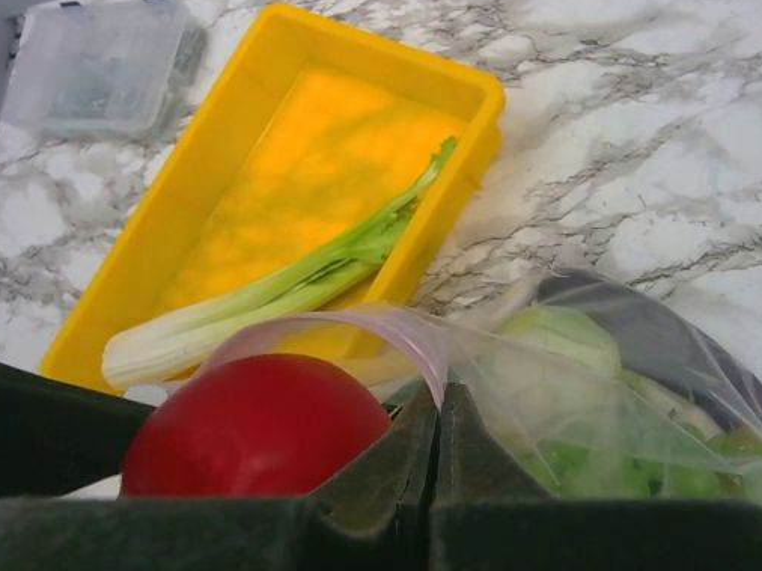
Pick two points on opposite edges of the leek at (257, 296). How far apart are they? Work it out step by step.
Physical size ≈ 28.5 cm
Opposite edges: (112, 383), (413, 204)
Size in the image = √((413 − 112)² + (383 − 204)²) = 350 px
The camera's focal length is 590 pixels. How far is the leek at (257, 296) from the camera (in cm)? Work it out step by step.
Depth = focal length × physical size ÷ size in the image = 590 × 28.5 ÷ 350 = 48.0 cm
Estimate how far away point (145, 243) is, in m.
0.49
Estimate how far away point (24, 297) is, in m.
0.59
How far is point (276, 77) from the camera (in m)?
0.52
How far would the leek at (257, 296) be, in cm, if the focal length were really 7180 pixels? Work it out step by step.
Depth = focal length × physical size ÷ size in the image = 7180 × 28.5 ÷ 350 = 584.7 cm
